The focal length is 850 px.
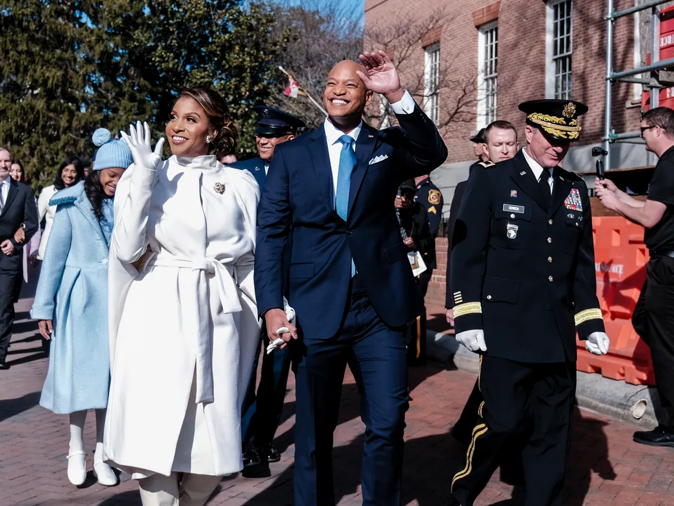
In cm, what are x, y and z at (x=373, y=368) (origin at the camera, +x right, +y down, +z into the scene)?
(15, 49, 361)

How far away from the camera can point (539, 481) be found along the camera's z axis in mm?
3979

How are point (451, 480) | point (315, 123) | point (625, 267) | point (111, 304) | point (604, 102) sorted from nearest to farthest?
point (111, 304) < point (451, 480) < point (625, 267) < point (604, 102) < point (315, 123)

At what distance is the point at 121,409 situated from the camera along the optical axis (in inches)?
139

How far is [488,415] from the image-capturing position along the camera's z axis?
4096 mm

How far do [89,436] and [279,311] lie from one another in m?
3.31

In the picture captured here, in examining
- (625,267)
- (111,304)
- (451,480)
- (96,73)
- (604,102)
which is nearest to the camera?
(111,304)

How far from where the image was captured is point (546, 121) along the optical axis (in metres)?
4.10

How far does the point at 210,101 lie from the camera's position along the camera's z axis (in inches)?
150

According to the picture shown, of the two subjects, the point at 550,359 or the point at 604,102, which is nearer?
the point at 550,359

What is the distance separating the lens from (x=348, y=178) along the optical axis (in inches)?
143

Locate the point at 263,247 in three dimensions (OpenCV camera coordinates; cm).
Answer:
(-31, -2, 364)

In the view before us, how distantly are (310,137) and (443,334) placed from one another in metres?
6.18

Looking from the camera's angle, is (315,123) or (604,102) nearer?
(604,102)

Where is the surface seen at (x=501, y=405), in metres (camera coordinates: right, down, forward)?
(0.78, 0.72, 4.04)

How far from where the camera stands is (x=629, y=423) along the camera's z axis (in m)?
6.41

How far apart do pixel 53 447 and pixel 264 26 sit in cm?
1983

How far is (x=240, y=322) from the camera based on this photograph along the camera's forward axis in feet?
12.5

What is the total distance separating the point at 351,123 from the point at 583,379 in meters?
4.32

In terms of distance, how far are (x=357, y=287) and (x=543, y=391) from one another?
1165mm

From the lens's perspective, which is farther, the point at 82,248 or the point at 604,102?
the point at 604,102

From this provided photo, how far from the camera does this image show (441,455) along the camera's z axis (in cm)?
559

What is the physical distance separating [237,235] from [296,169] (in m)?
0.40
